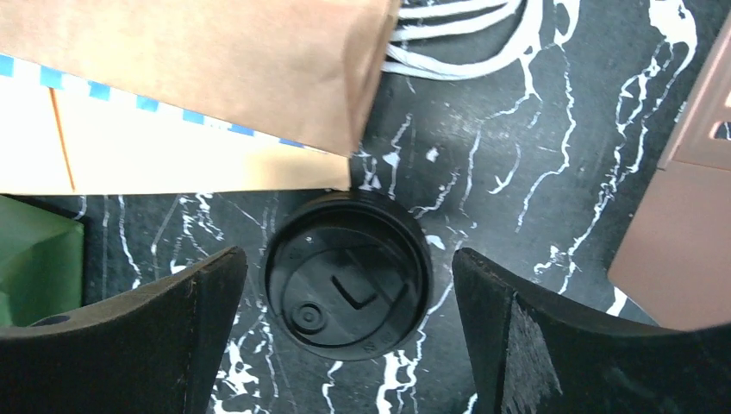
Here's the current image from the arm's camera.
the point at [432, 108] or the flattened brown paper bag at [198, 60] nearer camera: flattened brown paper bag at [198, 60]
the point at [690, 325] or the point at [461, 197] nearer camera: point at [690, 325]
the black plastic lid at [347, 287] or the point at [347, 134] nearer camera: point at [347, 134]
the point at [25, 129] or the point at [203, 341] nearer camera: point at [203, 341]
the point at [580, 330] depth value (cm): 6.4
